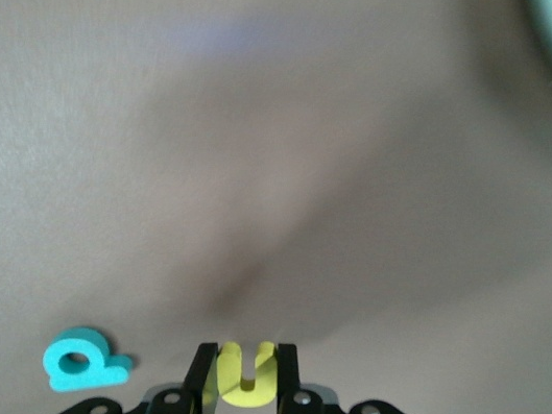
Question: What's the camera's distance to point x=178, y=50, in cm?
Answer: 14.8 cm, roughly.

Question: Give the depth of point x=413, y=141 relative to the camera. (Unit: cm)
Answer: I'd estimate 16.8 cm.

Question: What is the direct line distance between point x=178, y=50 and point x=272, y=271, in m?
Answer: Just about 0.095 m.

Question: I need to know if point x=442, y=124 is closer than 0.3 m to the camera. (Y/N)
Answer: Y

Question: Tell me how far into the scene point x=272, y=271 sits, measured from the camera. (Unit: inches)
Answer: Approximately 6.9 in.

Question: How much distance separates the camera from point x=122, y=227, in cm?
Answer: The depth is 16.1 cm.

